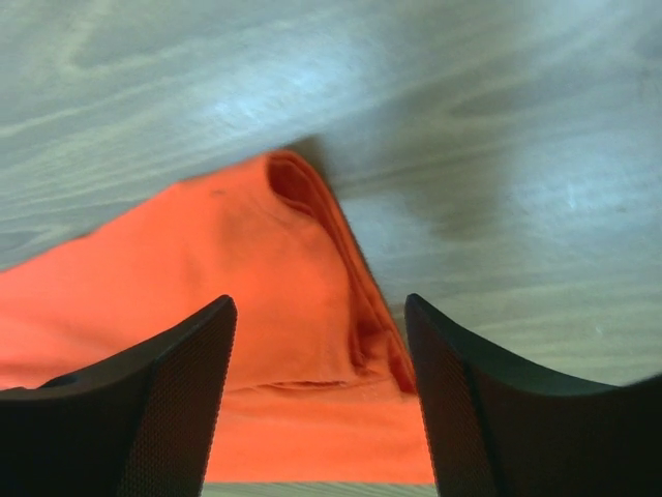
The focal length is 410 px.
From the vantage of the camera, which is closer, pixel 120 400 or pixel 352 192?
pixel 120 400

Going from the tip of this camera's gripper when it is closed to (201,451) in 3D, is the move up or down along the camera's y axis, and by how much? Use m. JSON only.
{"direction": "down", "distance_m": 0.036}

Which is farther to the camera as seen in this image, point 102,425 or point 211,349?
point 211,349

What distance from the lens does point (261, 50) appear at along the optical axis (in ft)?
0.526

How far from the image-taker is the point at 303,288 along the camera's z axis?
0.672 feet

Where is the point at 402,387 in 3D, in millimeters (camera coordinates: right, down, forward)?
(37, 72, 216)

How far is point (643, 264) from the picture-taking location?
0.154 metres

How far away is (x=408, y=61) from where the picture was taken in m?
0.147

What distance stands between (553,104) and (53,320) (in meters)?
0.322

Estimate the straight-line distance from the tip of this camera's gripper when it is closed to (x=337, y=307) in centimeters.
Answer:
5.5

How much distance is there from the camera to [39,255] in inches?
10.14

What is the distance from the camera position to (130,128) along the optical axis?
0.195 meters

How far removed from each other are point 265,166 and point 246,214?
30mm

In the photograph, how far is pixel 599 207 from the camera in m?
0.150

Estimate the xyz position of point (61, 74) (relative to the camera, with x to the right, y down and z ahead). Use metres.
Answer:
(-0.130, -0.085, 0.193)

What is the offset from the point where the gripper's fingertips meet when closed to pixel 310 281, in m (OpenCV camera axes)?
(-0.006, -0.005, 0.052)

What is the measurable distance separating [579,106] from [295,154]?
0.350 ft

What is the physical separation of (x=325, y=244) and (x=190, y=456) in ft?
0.349

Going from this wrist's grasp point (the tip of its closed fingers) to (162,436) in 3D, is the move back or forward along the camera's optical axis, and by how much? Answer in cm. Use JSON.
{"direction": "back", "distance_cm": 6.0}

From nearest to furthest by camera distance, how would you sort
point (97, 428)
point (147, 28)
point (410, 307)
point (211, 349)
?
point (97, 428) < point (211, 349) < point (410, 307) < point (147, 28)

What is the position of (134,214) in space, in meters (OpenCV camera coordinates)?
(-0.105, -0.019, 0.216)

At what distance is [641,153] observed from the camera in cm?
13.8

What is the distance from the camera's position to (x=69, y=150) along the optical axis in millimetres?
213

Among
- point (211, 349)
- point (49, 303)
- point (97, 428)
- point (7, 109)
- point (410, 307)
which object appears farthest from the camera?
point (49, 303)

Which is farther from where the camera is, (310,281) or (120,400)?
(310,281)

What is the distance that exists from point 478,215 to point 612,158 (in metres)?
0.049

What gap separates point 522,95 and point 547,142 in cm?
1.9
